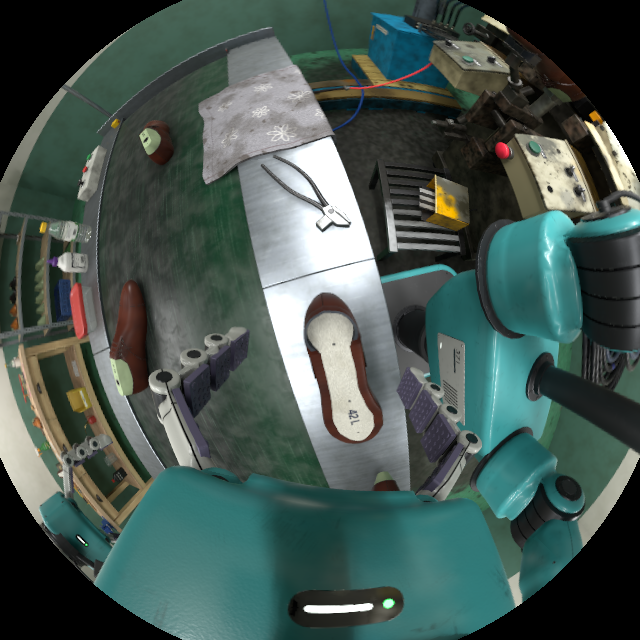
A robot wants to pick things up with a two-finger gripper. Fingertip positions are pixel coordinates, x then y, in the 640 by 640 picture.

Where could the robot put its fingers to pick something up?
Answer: [[288, 200], [319, 179]]

